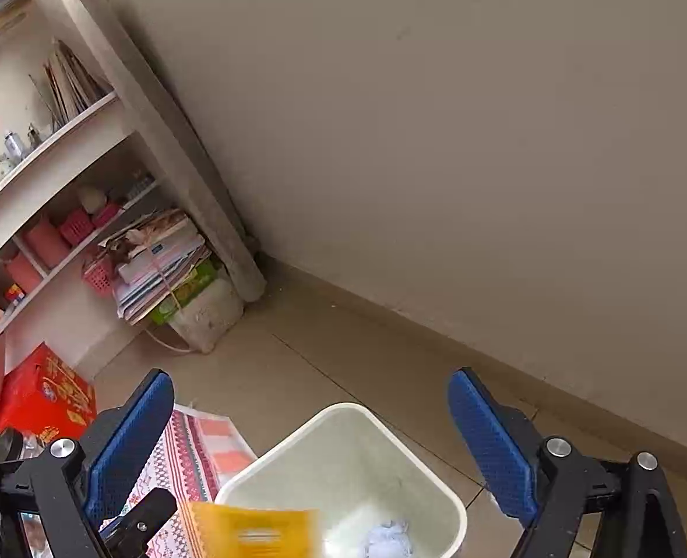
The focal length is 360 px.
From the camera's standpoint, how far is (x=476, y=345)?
597mm

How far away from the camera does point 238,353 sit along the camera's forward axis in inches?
37.80

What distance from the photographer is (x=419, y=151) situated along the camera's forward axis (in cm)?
41.1

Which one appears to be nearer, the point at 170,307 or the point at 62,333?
the point at 170,307

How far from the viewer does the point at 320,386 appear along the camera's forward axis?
2.549ft

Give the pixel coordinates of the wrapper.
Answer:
[256, 546]

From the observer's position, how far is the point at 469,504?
1.545ft

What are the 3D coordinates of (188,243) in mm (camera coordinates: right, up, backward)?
(-428, 98, -929)

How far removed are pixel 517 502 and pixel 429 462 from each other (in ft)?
1.87

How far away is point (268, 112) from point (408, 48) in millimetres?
336

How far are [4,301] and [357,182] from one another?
1184 mm

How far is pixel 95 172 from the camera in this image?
3.019 feet

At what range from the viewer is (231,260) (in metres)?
0.98

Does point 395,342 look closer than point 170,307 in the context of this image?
Yes

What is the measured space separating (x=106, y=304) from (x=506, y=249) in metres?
1.33

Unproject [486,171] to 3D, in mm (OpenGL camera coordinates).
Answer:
(158, 116, -360)

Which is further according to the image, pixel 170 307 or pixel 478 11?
pixel 170 307

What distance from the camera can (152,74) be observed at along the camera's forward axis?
0.70 m
